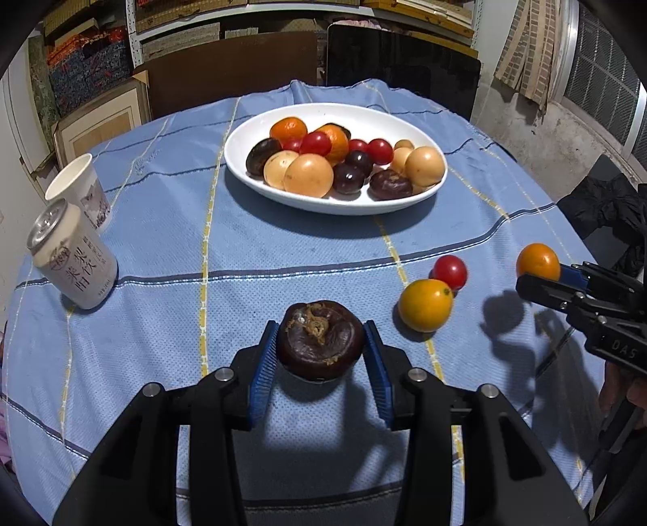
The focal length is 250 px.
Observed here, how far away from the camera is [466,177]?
28.9 cm

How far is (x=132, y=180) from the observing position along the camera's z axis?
26.5 cm

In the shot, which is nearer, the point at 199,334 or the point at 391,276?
the point at 199,334

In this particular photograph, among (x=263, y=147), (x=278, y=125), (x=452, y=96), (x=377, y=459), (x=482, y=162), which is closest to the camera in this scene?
(x=377, y=459)

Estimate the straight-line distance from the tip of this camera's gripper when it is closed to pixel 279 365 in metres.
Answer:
0.043

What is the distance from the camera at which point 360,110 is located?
12.91 inches

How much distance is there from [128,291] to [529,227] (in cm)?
46.1

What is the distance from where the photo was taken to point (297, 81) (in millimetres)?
449

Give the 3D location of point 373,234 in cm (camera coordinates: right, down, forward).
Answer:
(4.8, -2.9, 21.8)

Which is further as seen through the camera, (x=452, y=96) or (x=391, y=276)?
(x=452, y=96)

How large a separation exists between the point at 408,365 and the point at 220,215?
209 mm

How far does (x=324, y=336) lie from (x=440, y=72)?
199.3 cm

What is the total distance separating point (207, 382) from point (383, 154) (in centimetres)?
24.9

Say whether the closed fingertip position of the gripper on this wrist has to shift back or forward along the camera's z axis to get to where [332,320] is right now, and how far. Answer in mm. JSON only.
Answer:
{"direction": "back", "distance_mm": 21}

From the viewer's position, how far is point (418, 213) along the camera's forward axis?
9.45 inches

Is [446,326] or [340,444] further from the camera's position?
[446,326]

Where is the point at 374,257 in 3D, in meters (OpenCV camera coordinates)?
(0.046, -0.007, 0.204)

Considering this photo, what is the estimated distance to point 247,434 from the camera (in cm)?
12.3

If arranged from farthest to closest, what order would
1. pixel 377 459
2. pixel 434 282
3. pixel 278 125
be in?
pixel 278 125, pixel 434 282, pixel 377 459

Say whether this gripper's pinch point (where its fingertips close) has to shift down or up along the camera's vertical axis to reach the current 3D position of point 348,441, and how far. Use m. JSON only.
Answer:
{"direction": "down", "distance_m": 0.072}

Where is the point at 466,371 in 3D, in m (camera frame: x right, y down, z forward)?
(0.109, 0.077, 0.149)

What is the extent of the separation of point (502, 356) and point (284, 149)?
290 mm

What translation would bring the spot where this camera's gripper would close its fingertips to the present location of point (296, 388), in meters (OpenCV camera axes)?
(-0.014, 0.041, 0.012)

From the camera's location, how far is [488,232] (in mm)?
230

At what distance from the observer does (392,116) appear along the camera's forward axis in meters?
0.313

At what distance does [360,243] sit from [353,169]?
0.072 meters

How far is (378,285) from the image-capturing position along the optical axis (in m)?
0.188
